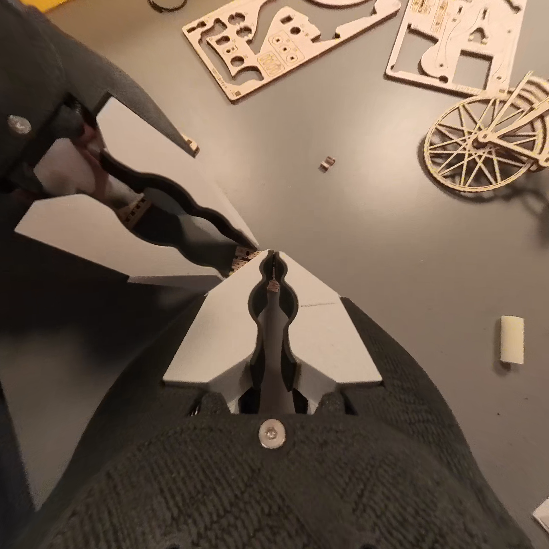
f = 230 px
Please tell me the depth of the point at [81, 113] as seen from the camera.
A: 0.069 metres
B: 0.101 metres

B

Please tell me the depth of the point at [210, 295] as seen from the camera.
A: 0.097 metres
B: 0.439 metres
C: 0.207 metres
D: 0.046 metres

A

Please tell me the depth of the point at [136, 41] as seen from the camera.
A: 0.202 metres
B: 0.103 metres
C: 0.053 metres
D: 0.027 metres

A

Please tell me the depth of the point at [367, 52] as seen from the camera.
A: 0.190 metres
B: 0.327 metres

A

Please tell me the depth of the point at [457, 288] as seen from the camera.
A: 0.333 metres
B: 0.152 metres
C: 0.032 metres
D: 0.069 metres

B

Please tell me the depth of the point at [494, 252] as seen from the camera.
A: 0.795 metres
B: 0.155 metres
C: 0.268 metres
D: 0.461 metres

B

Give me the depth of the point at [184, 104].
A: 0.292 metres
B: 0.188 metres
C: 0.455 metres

B

